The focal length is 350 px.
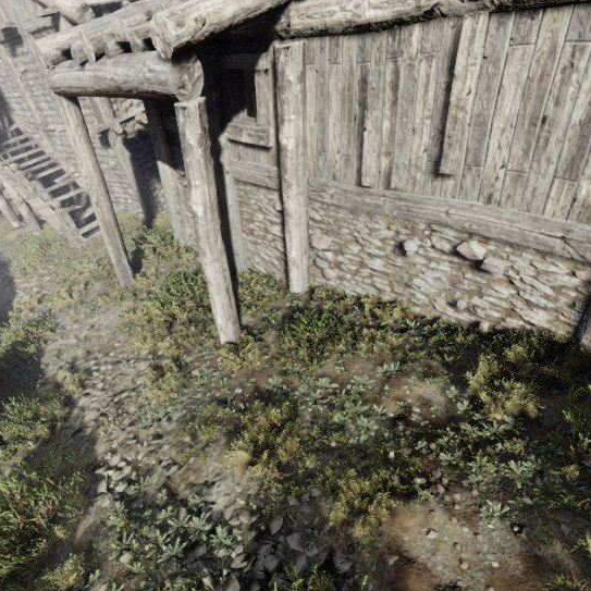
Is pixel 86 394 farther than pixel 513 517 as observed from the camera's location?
Yes

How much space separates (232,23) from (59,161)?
12957 mm

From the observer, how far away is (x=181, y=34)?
3.93 metres

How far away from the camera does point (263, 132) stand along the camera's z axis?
21.1ft

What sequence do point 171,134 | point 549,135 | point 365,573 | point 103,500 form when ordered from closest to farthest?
point 365,573, point 549,135, point 103,500, point 171,134

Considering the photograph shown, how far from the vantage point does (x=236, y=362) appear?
6.31 m

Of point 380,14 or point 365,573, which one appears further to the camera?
point 380,14

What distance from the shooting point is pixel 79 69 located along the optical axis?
5652mm

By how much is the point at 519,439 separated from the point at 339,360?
8.38 feet

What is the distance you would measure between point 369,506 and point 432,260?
3.63 metres

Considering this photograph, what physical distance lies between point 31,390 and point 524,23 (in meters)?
10.2

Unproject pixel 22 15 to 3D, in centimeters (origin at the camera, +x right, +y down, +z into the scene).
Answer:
(-830, -849, 996)

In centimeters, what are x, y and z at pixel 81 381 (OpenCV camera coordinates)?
(-459, 183, 718)

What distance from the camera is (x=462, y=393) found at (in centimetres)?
470

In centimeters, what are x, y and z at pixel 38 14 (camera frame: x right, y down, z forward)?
(-675, -736, 864)

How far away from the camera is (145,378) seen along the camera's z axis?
648cm

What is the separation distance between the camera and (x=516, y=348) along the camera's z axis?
5.12 meters

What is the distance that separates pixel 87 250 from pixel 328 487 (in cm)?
1180

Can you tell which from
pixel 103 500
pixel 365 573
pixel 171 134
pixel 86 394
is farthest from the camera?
pixel 171 134

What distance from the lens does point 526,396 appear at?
430 centimetres

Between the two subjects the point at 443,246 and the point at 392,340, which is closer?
the point at 443,246

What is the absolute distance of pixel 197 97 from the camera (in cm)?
459

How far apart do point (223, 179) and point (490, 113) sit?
5171mm
